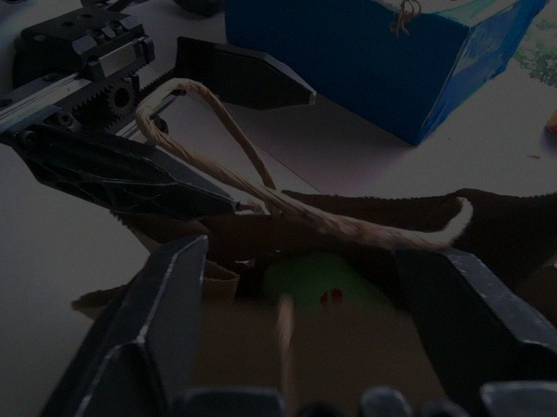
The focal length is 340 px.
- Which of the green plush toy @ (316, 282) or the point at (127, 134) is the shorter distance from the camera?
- The point at (127, 134)
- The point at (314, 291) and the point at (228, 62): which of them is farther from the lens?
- The point at (314, 291)
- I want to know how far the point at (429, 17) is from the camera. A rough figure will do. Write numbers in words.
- Thirty centimetres
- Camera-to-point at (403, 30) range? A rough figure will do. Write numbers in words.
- Thirty-one centimetres
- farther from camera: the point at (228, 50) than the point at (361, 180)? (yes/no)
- No
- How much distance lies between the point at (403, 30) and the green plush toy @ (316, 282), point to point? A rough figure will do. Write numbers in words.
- Twenty-five centimetres
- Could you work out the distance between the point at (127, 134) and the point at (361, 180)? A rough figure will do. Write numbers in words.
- Twenty-three centimetres
